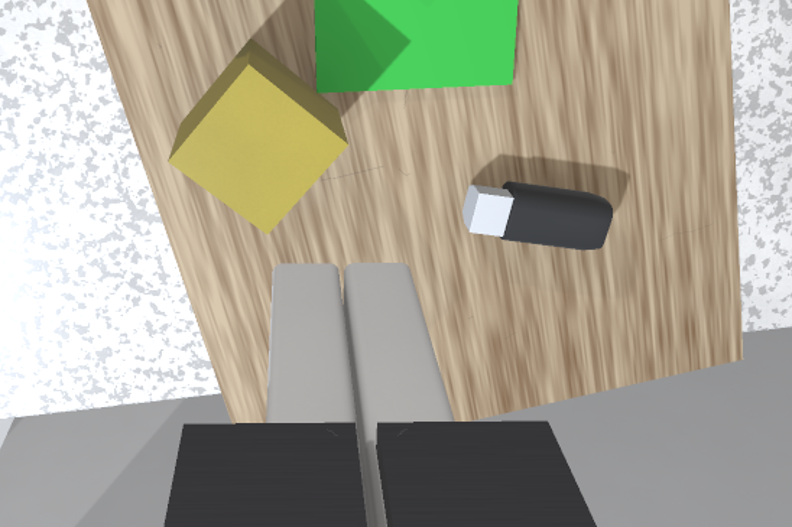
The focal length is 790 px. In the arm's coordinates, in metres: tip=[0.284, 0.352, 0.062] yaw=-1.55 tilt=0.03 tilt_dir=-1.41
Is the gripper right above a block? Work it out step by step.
Block: at (259, 137)
Where the gripper would land: (314, 145)
Offset right in the image ≈ -0.017 m
Offset up in the image ≈ 0.002 m
Image right, in the arm's axes = (cos(yaw), sin(yaw)) = (cos(-1.55), sin(-1.55)) = (0.021, -1.000)
Image up, in the arm's axes = (-sin(yaw), cos(yaw)) = (1.000, 0.021)
Move = offset right × image right + offset up × image up = -0.017 × (0.021, -1.000) + 0.002 × (1.000, 0.021) = (0.002, 0.017) m
Goal = tip + move = (0.284, 0.352) + (0.002, 0.017) = (0.286, 0.369) m
Distance to move = √(0.002² + 0.017²) = 0.017 m
Lined up (within 0.02 m)? 0.017 < 0.02, so yes
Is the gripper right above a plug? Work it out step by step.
Plug: at (538, 215)
Where the gripper would land: (314, 145)
Offset right in the image ≈ 0.084 m
Offset up in the image ≈ -0.038 m
Image right, in the arm's axes = (cos(yaw), sin(yaw)) = (cos(-1.55), sin(-1.55)) = (0.021, -1.000)
Image up, in the arm's axes = (-sin(yaw), cos(yaw)) = (1.000, 0.021)
Move = offset right × image right + offset up × image up = 0.084 × (0.021, -1.000) + (-0.038) × (1.000, 0.021) = (-0.036, -0.085) m
Goal = tip + move = (0.284, 0.352) + (-0.036, -0.085) = (0.248, 0.267) m
Distance to move = √((-0.036)² + (-0.085)²) = 0.092 m
Lined up (within 0.02 m)? 0.092 ≥ 0.02, so no
